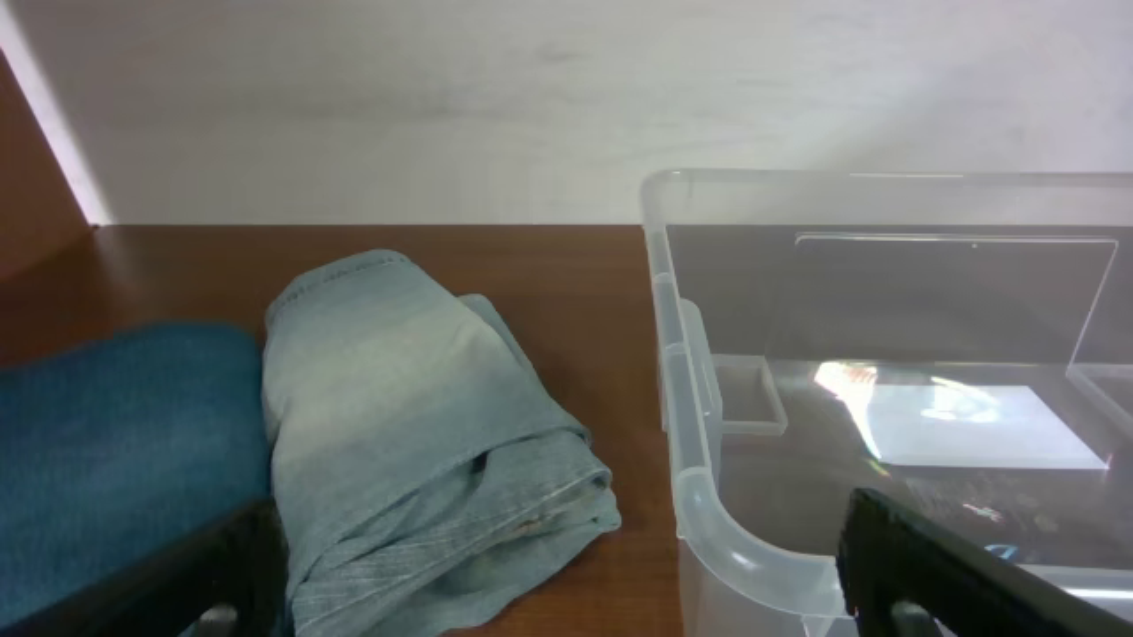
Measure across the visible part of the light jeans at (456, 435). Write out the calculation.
Actual size ≈ 15.0 cm
Edge pixels: (274, 460), (574, 420)
Apparent size = √((574 − 274)² + (460 − 420)²) = 303 px
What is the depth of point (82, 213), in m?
0.625
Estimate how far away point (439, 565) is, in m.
0.244
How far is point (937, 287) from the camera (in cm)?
37.0
